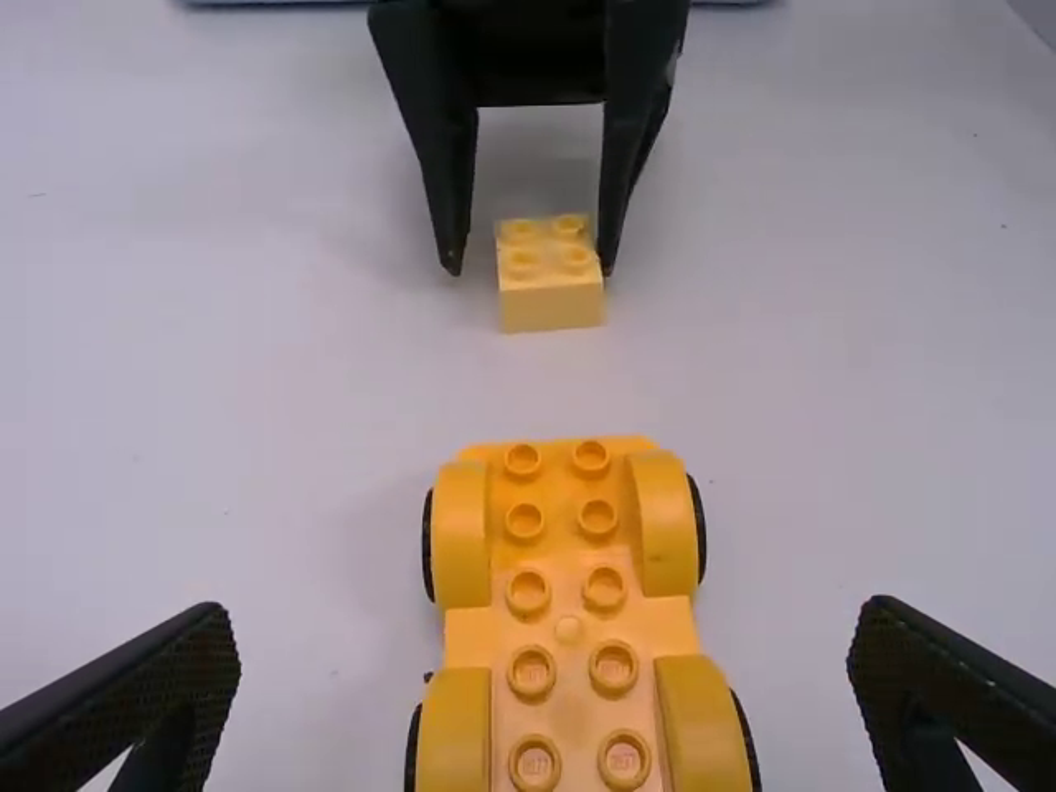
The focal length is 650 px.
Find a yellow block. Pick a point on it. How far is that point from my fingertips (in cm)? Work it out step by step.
Where the fingertips would meet: pixel (545, 636), depth: about 9.5 cm
Yellow block: pixel (551, 284), depth: about 19.7 cm
Forward = object depth - fingertip depth = 19.7 - 9.5 = 10.2 cm
Right of the fingertips: about 0.2 cm
Down from the fingertips: about -7.0 cm
Total distance = sqrt(forward^2 + right^2 + down^2) = sqrt(10.2^2 + 0.2^2 + (-7.0)^2) = 12.4 cm
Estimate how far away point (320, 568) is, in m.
0.160
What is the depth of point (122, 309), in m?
0.221
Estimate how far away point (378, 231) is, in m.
0.244
